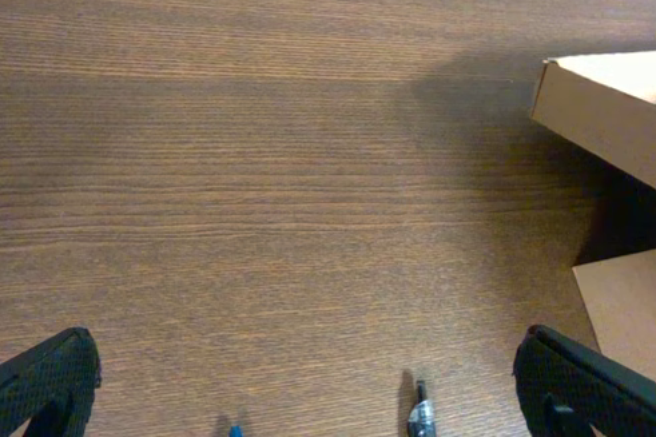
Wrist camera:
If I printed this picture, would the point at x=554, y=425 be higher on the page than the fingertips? No.
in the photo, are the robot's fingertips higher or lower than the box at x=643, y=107 The robot's fingertips are lower in the photo.
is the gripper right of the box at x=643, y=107 No.
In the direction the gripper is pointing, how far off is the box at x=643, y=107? The box at x=643, y=107 is 0.145 metres ahead.
